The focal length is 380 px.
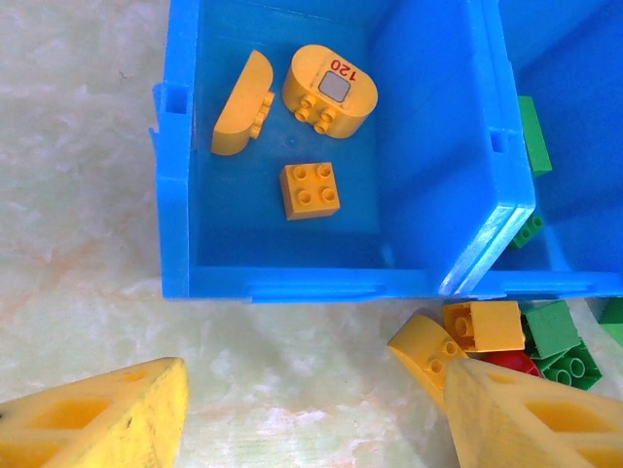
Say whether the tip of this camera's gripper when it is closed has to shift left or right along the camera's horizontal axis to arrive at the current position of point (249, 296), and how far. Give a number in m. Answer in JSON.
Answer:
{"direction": "left", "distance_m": 0.031}

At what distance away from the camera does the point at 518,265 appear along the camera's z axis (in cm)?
30.0

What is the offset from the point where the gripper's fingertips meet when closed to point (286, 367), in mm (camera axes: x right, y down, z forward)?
(-16, 52, 140)

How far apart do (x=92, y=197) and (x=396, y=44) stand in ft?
0.731

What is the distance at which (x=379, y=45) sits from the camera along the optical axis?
11.46 inches

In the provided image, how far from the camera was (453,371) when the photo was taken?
3.51 inches

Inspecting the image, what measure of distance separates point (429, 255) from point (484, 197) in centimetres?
5.1

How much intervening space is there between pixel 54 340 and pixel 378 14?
308mm

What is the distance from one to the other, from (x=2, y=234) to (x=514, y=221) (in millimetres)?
267

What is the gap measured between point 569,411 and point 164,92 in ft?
0.485

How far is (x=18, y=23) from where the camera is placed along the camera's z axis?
23.8cm

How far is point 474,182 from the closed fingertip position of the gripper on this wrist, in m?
0.128

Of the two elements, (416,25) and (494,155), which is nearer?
(494,155)

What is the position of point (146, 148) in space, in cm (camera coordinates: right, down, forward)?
(-10.5, -5.4, 24.2)

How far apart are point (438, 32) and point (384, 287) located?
0.488 ft

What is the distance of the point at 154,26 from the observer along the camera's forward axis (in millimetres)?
264

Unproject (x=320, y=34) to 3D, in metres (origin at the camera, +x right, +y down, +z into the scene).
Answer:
(0.007, -0.155, 0.297)

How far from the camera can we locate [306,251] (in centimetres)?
25.4

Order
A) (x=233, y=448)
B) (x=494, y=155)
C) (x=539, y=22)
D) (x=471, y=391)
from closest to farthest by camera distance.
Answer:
(x=471, y=391)
(x=494, y=155)
(x=233, y=448)
(x=539, y=22)

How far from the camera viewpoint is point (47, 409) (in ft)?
0.221

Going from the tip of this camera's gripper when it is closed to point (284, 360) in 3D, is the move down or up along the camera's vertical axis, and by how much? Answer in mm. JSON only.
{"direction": "down", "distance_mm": 48}

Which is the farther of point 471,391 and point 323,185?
point 323,185

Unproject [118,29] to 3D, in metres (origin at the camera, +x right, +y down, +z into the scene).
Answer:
(-0.131, -0.138, 0.256)

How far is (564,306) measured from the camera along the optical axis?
0.269 meters

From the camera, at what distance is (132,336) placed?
21.5 cm

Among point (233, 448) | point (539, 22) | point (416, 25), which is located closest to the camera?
point (233, 448)

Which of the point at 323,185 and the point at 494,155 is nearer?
the point at 494,155
